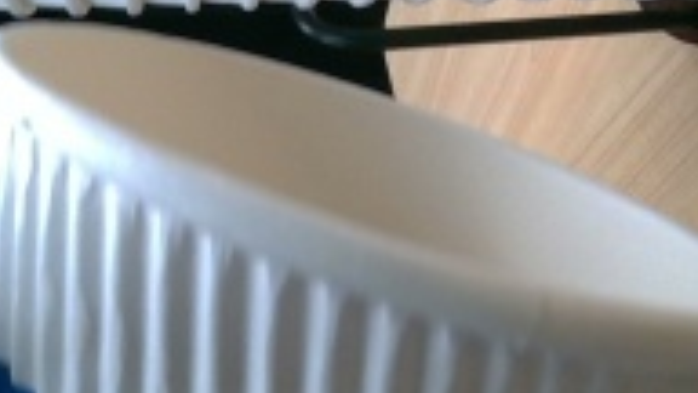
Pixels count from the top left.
The estimated depth of pixel (70, 158) from the camera is 5.6 centimeters.
Pixel (52, 278) and pixel (358, 176) differ in depth, and the closer of them is pixel (52, 278).
Seen from the camera, pixel (9, 212) lies at a depth of 6.2 centimeters.
The estimated depth of pixel (594, 151) from the camera is 32.9 centimeters.
Pixel (598, 41) sits 32.2 centimeters from the camera.
From the lens, pixel (81, 383) is about 5.9 centimeters away.
